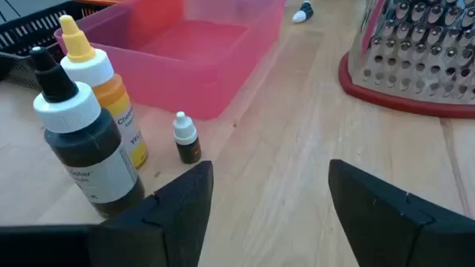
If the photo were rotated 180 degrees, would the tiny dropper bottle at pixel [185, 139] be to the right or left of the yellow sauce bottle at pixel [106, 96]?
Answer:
left
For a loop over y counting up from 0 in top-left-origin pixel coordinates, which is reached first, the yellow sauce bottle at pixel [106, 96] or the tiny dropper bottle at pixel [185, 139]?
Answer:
the yellow sauce bottle
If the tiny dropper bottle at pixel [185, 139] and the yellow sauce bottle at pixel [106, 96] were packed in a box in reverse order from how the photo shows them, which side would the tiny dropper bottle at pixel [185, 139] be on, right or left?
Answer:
left
